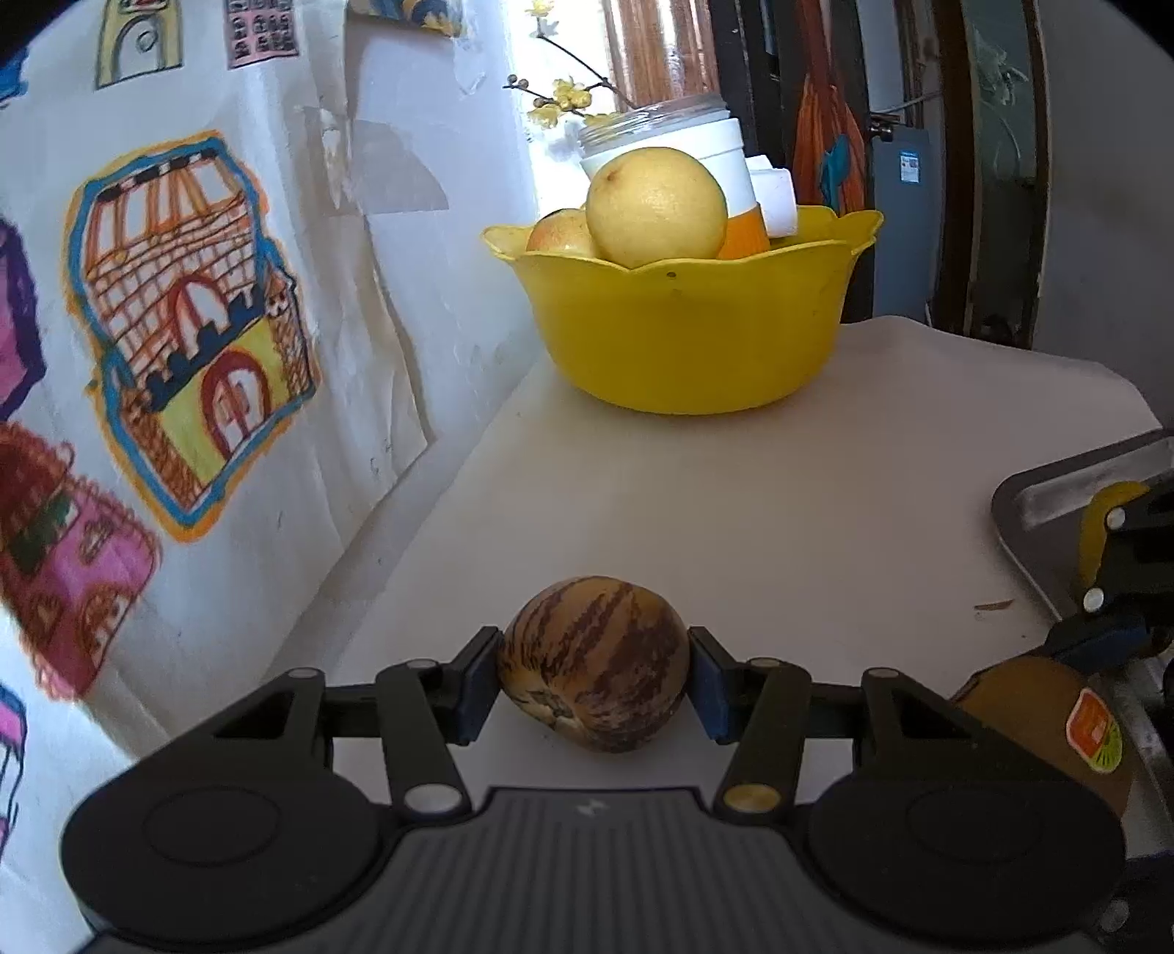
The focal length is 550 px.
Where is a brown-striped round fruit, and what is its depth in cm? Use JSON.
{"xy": [595, 676], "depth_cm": 12.3}
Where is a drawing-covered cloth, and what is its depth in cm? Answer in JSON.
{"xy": [184, 331], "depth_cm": 10.9}
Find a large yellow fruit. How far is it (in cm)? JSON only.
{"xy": [657, 206], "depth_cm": 17.4}
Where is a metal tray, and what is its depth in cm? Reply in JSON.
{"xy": [1057, 492], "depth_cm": 18.4}
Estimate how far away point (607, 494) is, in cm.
24.0
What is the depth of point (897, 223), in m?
1.314
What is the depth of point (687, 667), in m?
0.134
